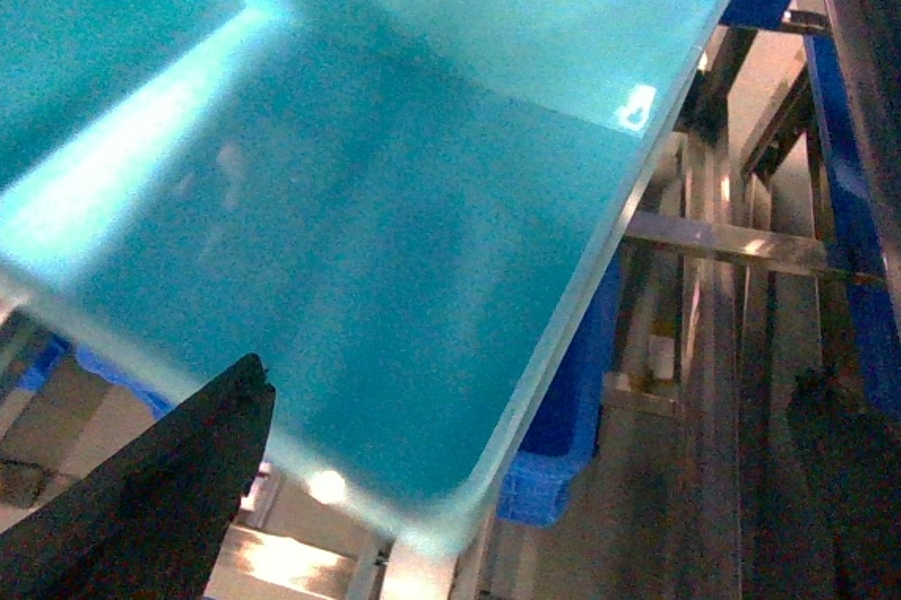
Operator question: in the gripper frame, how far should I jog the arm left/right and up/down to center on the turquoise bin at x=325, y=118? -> left: 0.100 meters, then down: 0.058 meters
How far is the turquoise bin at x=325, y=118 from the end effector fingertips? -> 0.303 meters
